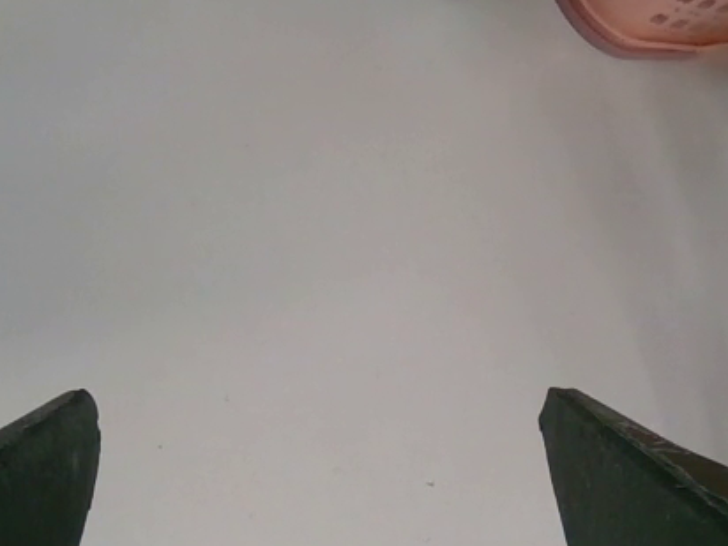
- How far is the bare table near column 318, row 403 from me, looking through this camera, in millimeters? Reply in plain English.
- 369 millimeters, roughly.
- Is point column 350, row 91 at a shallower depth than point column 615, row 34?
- Yes.
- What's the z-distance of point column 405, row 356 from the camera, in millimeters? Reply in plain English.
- Roughly 403 millimeters.
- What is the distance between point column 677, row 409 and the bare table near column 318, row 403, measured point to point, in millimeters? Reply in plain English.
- Approximately 269 millimeters.
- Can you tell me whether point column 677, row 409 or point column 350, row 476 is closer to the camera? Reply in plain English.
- Point column 350, row 476 is nearer.
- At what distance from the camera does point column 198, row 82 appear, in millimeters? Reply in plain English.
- The depth is 383 millimeters.
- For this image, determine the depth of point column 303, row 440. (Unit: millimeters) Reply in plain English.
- That's 359 millimeters.
